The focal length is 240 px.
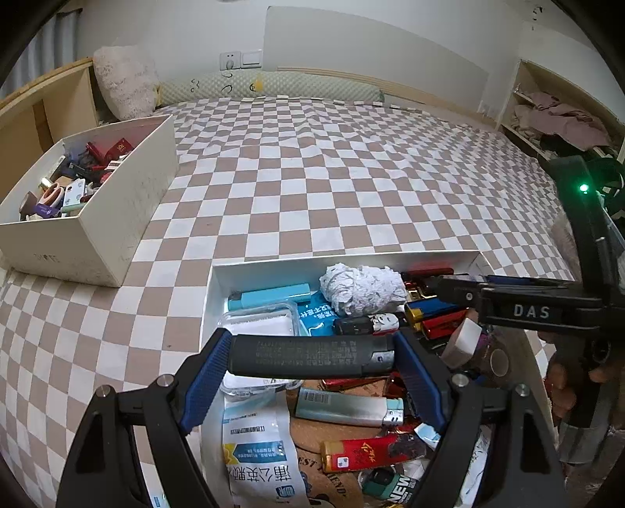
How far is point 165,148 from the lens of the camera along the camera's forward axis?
11.58 inches

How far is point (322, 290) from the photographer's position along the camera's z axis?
224 millimetres

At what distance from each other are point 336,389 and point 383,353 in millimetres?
83

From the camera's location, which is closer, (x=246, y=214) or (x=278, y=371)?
(x=278, y=371)

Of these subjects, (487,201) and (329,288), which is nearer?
(329,288)

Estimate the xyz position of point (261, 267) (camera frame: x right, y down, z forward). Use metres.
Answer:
(-0.044, 0.000, 0.212)

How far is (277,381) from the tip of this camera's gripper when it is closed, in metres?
0.060

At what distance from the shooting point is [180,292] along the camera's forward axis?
0.233 m

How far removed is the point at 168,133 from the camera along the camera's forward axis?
11.39 inches

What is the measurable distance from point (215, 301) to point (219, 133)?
1.523 feet

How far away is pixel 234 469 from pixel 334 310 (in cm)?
15.9

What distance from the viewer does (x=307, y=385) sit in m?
0.169

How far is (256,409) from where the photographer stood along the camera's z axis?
0.144m

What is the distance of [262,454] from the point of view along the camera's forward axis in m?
0.120

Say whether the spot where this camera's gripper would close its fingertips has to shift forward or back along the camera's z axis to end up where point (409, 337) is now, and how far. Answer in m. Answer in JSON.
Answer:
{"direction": "back", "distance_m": 0.034}

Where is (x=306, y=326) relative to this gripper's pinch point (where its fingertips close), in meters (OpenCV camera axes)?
(-0.004, 0.016, 0.073)

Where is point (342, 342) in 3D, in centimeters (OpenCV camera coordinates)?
(1.5, 3.4, 10.8)

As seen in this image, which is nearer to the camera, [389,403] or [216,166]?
[389,403]

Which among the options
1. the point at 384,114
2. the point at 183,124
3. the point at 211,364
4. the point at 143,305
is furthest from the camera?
the point at 384,114

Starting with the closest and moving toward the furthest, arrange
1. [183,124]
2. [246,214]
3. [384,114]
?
1. [246,214]
2. [183,124]
3. [384,114]

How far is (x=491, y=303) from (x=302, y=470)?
6.37 inches

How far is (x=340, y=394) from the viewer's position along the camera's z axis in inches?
6.14

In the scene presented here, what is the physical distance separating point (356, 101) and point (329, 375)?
2.923 feet

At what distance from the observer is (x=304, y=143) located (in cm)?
44.8

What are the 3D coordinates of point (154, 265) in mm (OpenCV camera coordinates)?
(-190, -4, 249)

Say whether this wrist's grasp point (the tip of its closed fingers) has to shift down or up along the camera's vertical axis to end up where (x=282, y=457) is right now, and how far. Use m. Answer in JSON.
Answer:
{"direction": "down", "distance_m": 0.085}

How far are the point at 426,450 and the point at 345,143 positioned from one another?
541 millimetres
